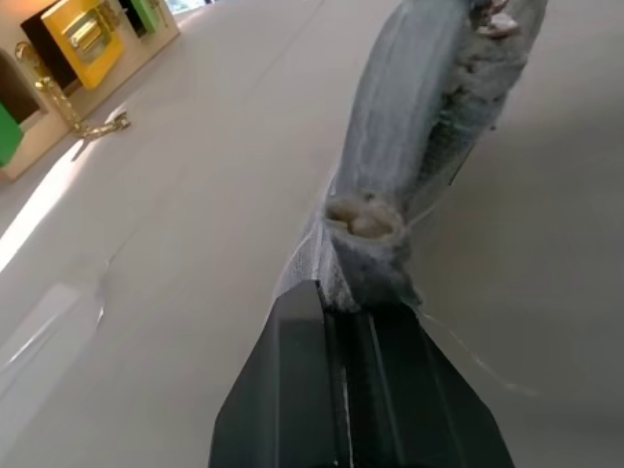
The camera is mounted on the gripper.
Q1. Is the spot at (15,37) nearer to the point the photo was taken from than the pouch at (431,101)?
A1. No

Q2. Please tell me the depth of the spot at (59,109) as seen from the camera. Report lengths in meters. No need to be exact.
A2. About 0.49 m

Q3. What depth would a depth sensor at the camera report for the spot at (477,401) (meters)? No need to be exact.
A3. About 0.07 m

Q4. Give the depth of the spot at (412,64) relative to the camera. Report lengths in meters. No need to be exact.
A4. About 0.08 m

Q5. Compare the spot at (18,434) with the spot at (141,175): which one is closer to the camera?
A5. The spot at (18,434)

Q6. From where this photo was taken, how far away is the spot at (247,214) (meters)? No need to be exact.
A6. About 0.29 m

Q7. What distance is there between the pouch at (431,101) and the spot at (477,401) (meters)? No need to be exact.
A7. About 0.04 m

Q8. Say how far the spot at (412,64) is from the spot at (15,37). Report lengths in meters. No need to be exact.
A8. About 0.49 m

